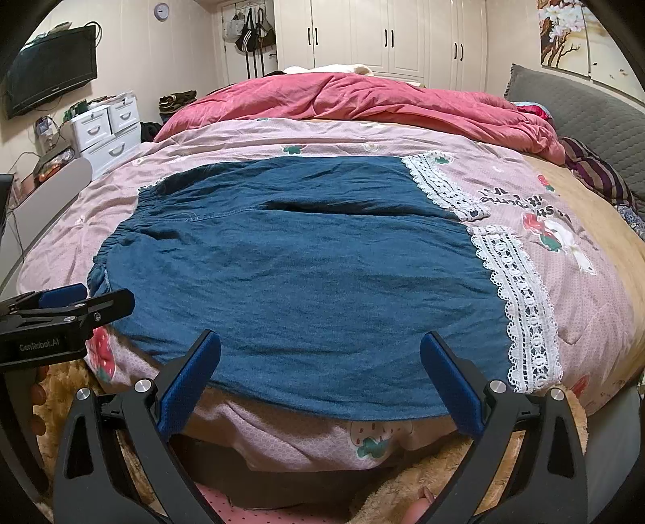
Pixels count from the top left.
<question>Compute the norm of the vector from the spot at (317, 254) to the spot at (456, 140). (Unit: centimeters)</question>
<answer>57</answer>
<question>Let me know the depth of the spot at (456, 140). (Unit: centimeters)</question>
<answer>52</answer>
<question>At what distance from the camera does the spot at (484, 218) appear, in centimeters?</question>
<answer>28</answer>
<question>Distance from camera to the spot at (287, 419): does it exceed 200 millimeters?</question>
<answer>No.</answer>
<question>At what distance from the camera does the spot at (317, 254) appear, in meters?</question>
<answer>0.21</answer>
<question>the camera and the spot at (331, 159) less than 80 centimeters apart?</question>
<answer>Yes.</answer>
